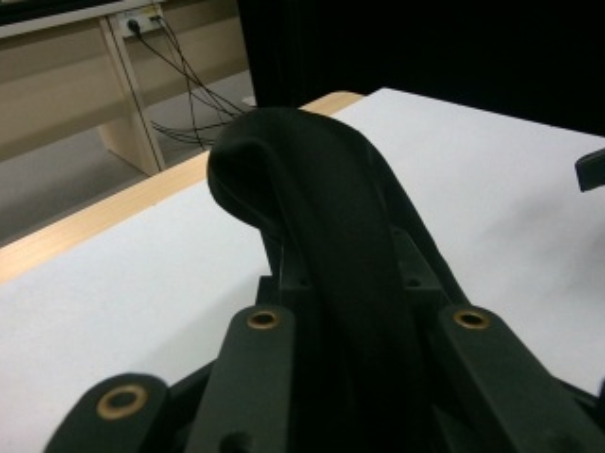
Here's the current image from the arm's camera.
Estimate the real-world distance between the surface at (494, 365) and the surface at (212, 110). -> about 221cm
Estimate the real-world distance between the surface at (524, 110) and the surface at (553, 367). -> about 92cm
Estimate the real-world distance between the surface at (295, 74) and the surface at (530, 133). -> about 108cm
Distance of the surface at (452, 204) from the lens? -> about 39cm
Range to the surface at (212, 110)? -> about 213cm
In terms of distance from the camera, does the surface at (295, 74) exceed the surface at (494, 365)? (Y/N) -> Y
